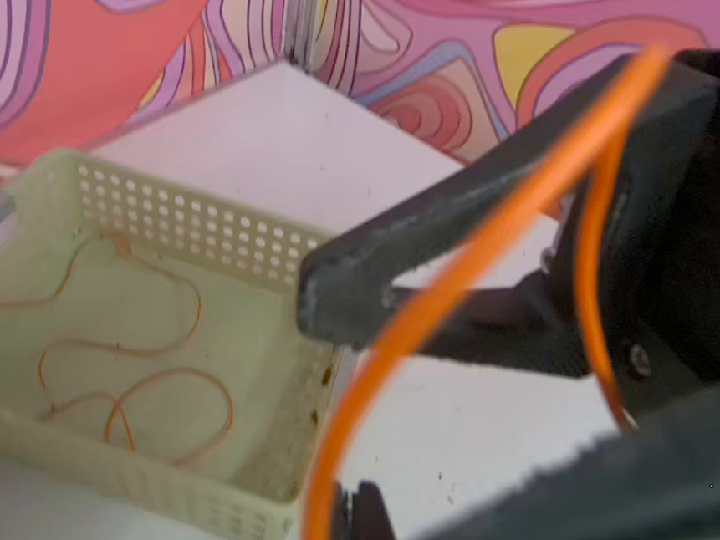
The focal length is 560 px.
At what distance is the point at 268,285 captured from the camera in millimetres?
510

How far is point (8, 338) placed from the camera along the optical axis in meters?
0.438

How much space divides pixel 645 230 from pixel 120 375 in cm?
41.0

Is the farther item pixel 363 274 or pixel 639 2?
pixel 639 2

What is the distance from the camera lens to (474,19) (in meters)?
0.659

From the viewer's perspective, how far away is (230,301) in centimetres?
49.9

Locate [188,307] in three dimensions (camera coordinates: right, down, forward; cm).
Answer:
(-14.9, 2.7, 48.7)

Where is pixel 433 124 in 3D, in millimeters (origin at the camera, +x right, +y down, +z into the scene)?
(103, -195, 779)

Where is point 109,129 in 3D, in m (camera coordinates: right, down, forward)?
(-0.300, -0.160, 0.649)

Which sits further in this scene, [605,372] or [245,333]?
[245,333]

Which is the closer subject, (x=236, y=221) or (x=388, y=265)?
(x=388, y=265)

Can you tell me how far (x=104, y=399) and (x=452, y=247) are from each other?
0.398 m

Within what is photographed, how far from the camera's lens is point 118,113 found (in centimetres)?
64.5

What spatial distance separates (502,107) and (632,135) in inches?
25.33

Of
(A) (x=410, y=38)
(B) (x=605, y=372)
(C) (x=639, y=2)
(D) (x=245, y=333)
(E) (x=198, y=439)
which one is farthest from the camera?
(A) (x=410, y=38)

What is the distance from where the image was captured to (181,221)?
48.7 centimetres

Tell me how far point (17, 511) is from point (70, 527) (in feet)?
0.117

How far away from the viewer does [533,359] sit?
127 millimetres

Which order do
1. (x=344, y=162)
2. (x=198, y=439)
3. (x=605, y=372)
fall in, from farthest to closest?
(x=344, y=162)
(x=198, y=439)
(x=605, y=372)

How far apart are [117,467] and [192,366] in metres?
0.123

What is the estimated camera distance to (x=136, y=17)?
59.8cm

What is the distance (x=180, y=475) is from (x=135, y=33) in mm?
486

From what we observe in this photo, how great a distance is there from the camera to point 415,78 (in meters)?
0.756
